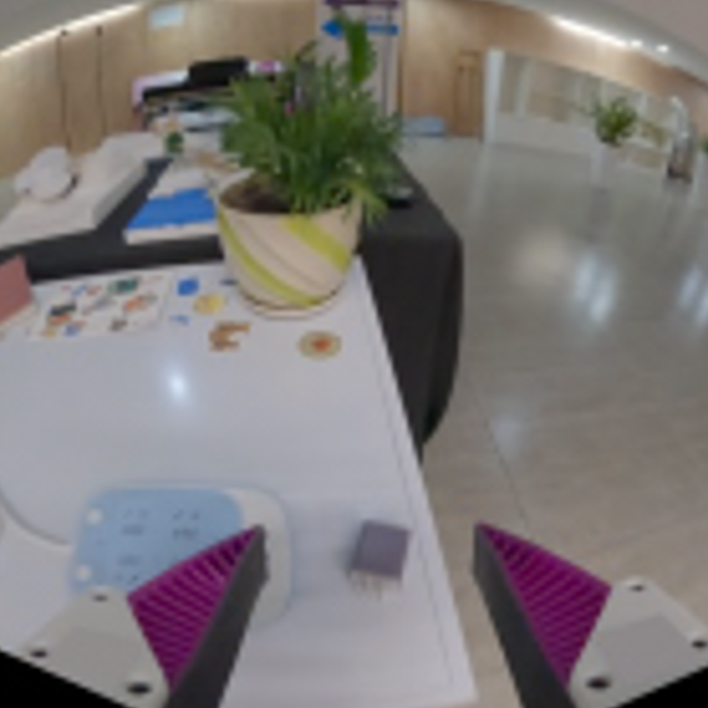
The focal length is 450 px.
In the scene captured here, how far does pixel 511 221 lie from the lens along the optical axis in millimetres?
3122

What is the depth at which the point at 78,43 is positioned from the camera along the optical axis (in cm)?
356.0

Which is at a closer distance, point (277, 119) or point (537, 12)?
point (277, 119)

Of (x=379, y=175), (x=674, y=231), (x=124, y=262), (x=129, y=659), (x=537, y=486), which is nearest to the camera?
(x=129, y=659)

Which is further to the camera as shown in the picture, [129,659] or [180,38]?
[180,38]

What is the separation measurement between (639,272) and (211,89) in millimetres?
3620

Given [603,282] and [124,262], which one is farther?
[603,282]

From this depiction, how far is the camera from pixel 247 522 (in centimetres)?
32.5

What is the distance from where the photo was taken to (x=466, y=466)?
1.401m

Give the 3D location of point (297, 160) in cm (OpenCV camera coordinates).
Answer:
(-5.7, -19.4, 41.5)

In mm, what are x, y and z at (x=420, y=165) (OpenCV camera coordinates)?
(649, -1899, 4170)

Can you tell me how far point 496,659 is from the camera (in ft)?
2.914

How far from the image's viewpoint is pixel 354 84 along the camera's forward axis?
1.466 feet

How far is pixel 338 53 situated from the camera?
289.7 centimetres

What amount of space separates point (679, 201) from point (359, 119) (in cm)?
642.3

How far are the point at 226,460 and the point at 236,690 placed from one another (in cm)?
21.2

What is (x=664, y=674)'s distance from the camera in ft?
0.167

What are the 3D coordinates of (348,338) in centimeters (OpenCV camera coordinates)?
(-0.6, -1.9, 54.9)

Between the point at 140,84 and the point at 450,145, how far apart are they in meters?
3.947

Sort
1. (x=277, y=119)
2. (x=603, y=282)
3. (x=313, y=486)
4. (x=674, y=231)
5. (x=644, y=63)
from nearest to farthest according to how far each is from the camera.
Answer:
1. (x=313, y=486)
2. (x=277, y=119)
3. (x=603, y=282)
4. (x=674, y=231)
5. (x=644, y=63)

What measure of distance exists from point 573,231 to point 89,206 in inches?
128.51

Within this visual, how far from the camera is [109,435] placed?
16.02 inches

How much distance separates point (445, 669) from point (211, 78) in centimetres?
408.5
